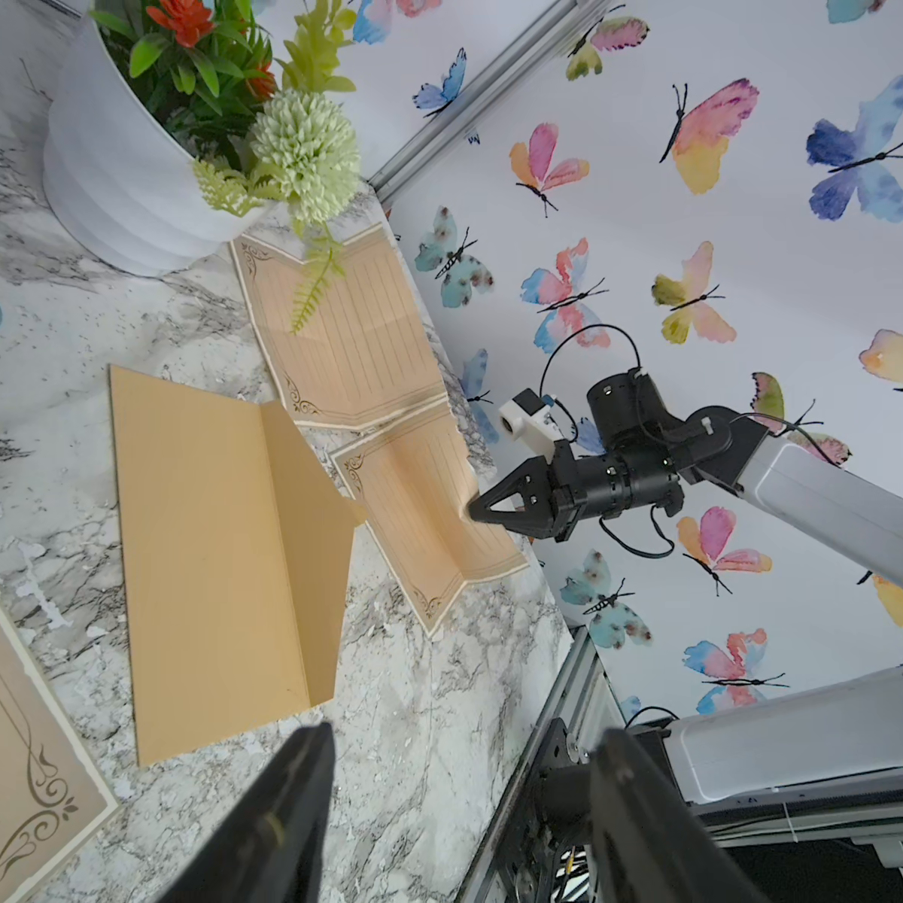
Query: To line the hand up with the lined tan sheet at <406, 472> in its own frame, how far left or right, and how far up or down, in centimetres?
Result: You'd move 5 centimetres left and 16 centimetres down.
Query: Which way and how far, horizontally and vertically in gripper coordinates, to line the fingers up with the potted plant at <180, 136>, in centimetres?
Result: Shift 16 centimetres left and 11 centimetres up.
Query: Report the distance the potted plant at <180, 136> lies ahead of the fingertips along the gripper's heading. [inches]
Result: Approx. 11 inches.
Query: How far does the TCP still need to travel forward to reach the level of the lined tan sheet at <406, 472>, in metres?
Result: 0.39 metres.
